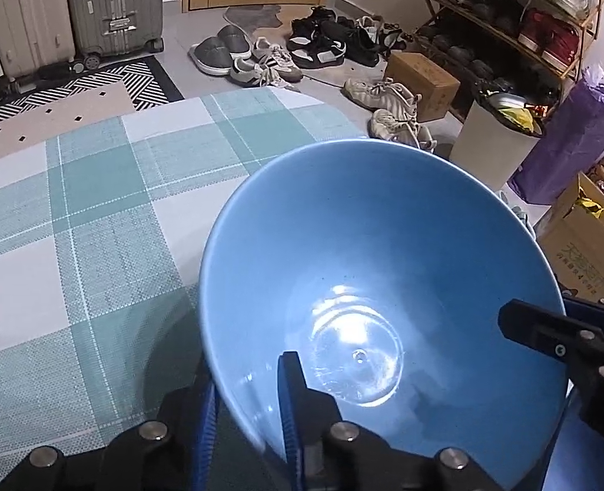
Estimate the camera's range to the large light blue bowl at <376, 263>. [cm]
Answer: ~20.3 cm
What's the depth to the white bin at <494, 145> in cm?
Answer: ~90.9 cm
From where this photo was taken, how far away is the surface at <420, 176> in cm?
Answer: ~18.8 cm
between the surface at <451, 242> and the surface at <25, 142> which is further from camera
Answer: The surface at <25, 142>
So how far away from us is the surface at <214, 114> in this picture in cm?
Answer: ~29.3 cm
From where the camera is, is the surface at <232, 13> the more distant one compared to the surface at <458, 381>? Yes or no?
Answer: Yes
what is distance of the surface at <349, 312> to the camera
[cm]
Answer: ~19.7 cm
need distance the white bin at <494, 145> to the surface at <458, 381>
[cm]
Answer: ~94.2 cm
